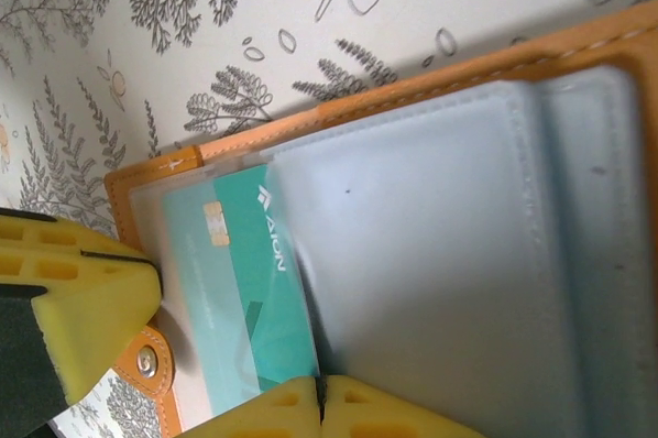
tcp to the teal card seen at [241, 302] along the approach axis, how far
Roughly 0.8 inches.
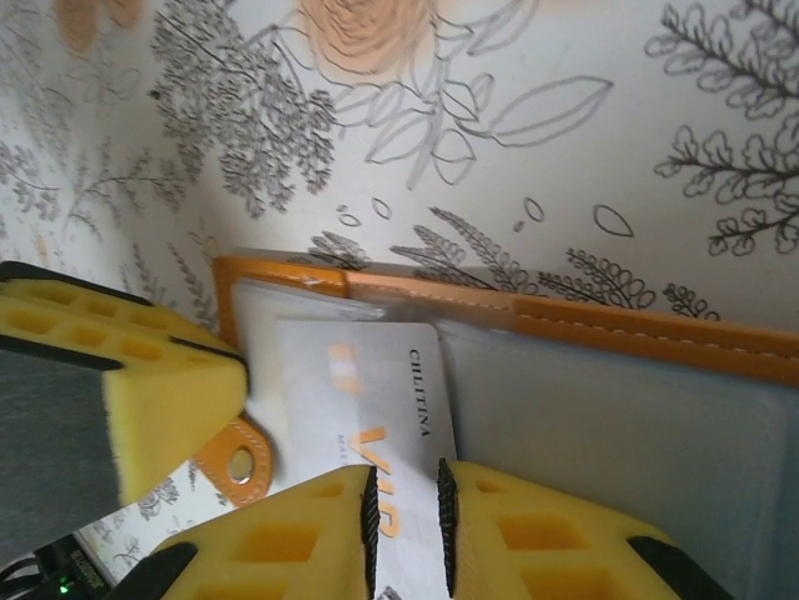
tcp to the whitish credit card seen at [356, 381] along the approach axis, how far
Roughly 0.9 inches.
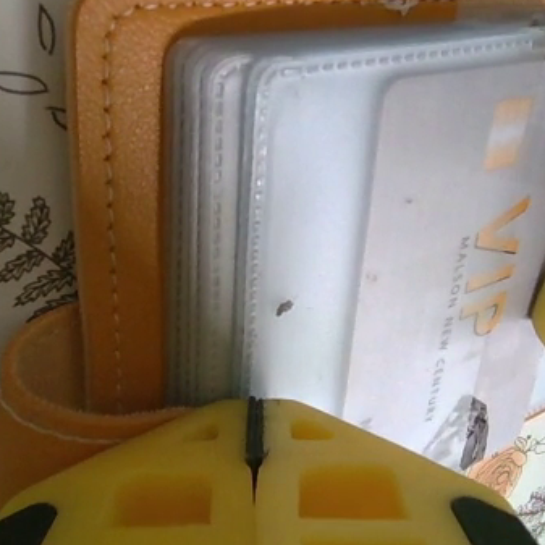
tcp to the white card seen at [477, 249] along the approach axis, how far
Roughly 0.8 inches.
